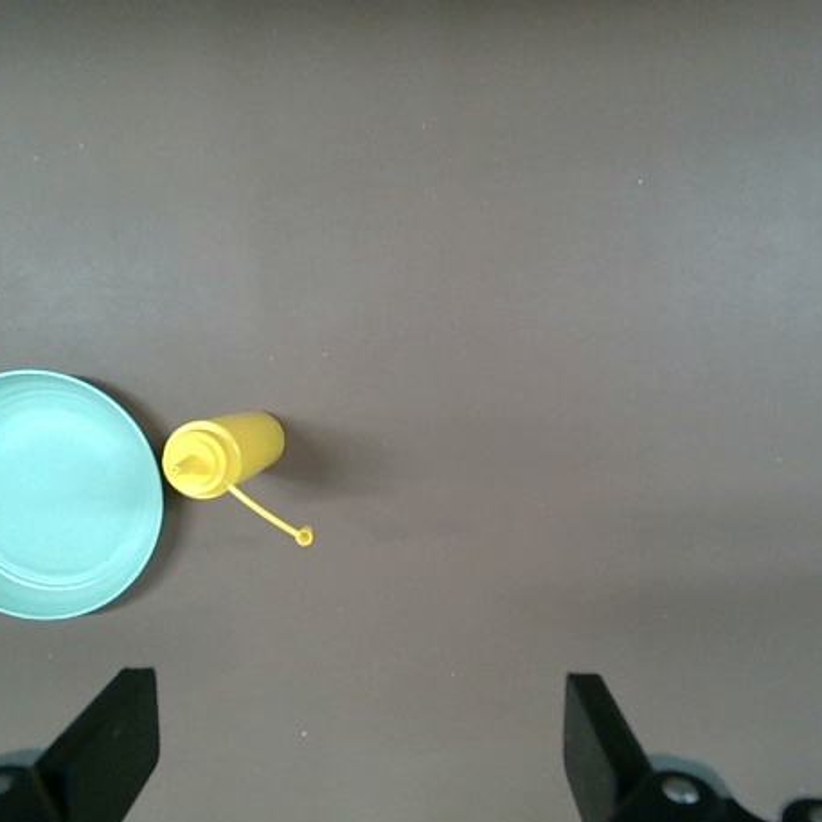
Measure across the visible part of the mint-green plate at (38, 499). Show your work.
Real size ≈ 19.8 cm
Opposite edges: (37, 371), (37, 619)
Size in the image = 619 - 371 = 248 px
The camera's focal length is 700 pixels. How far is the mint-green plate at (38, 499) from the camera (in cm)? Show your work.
Distance = focal length × real size / size in the image = 700 × 19.8 / 248 = 55.9 cm
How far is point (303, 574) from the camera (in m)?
0.568
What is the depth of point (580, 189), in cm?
53.3
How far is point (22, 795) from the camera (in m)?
0.105
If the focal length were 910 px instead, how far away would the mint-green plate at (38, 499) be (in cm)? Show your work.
Distance = focal length × real size / size in the image = 910 × 19.8 / 248 = 72.7 cm
